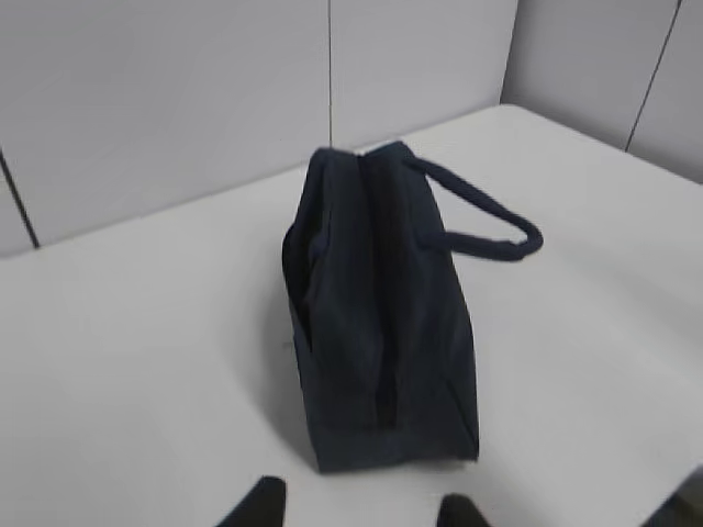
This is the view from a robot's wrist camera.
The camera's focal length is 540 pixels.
Compute the depth of the point at (676, 509) in camera coordinates. Tell me briefly.
The point at (676, 509) sits about 38.2 cm away.
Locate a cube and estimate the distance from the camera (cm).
I don't see the cube anywhere in the frame.
Can you see the bag? Write 1 for yes and 0 for no.
1
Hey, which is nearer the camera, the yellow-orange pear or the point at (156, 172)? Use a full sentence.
This image doesn't seem to have a yellow-orange pear in it.
